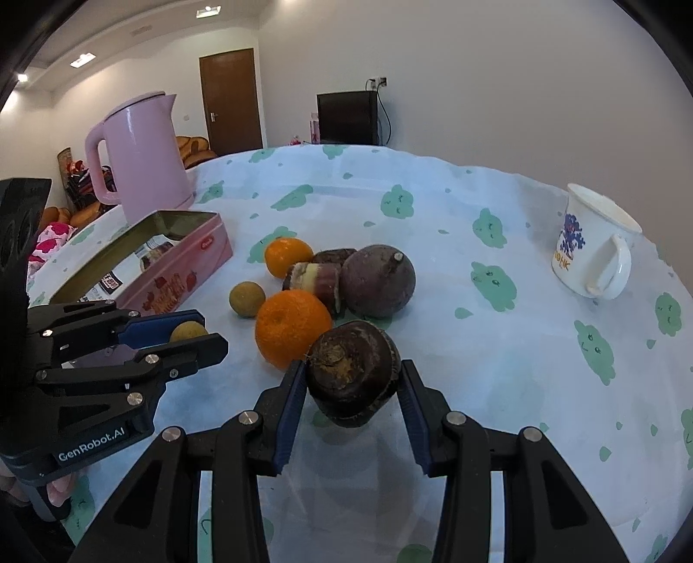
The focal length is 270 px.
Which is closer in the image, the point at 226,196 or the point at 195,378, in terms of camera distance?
the point at 195,378

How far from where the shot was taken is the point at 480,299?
0.196 metres

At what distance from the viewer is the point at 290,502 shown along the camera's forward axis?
98 millimetres

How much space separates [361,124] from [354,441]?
6.237 feet

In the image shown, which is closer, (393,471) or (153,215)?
(393,471)

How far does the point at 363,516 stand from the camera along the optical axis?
9.3 centimetres

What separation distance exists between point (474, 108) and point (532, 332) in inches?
53.28

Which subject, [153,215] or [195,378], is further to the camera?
[153,215]

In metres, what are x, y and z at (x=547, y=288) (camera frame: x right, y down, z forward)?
(0.195, -0.010, 0.210)

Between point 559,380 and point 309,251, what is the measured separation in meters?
0.221

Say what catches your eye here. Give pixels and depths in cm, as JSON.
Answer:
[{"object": "large orange mandarin", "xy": [292, 331], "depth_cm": 13.7}, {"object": "dark brown round fruit", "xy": [353, 372], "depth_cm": 10.1}, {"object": "cloud-print tablecloth", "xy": [476, 346], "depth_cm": 16.4}]

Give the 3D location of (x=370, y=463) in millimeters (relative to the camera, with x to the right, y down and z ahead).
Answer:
(10, 82, 115)

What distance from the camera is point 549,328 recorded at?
17.2cm

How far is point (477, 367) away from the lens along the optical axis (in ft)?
0.501

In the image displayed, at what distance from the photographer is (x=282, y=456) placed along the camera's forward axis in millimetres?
70

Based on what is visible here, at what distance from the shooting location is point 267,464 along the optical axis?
6.2cm

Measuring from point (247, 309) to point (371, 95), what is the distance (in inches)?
68.73

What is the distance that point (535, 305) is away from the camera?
192mm
